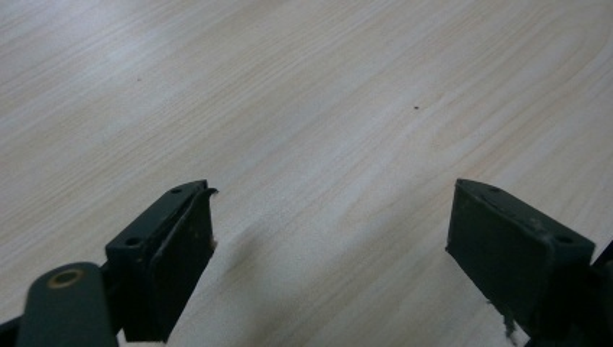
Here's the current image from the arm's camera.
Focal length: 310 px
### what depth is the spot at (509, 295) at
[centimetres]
7.2

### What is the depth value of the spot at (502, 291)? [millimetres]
75

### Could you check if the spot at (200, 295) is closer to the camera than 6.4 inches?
Yes

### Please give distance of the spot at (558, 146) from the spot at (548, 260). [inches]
3.5

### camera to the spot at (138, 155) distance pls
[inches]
5.3

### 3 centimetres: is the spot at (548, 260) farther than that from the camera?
Yes

